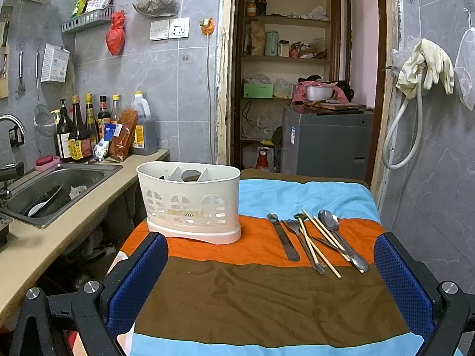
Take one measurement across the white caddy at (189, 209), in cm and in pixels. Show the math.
Actual size: about 14.2 cm
Opposite edges: (189, 162), (189, 239)
Size in the image = 239 - 162 = 77 px
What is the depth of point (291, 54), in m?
2.059
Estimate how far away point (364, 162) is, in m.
1.429
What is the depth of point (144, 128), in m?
0.845
